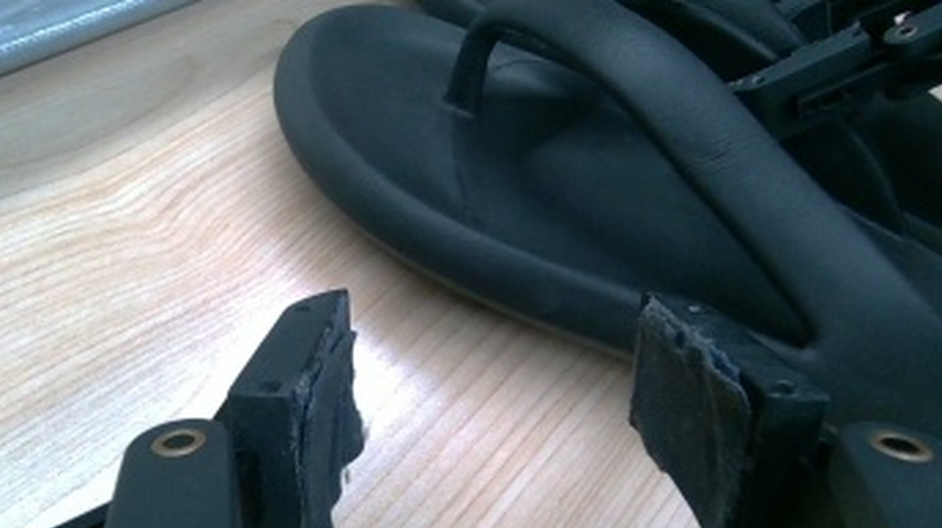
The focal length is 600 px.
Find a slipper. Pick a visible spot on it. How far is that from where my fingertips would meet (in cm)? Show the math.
Where the fingertips would meet: at (486, 368), depth: about 11.4 cm
Slipper: at (570, 195), depth: about 18.7 cm
Forward = object depth - fingertip depth = 18.7 - 11.4 = 7.3 cm
Right of the fingertips: about 3.3 cm
Down from the fingertips: about -4.9 cm
Distance = sqrt(forward^2 + right^2 + down^2) = sqrt(7.3^2 + 3.3^2 + (-4.9)^2) = 9.4 cm
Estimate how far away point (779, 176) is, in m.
0.143
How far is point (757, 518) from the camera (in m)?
0.076
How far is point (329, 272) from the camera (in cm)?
17.6
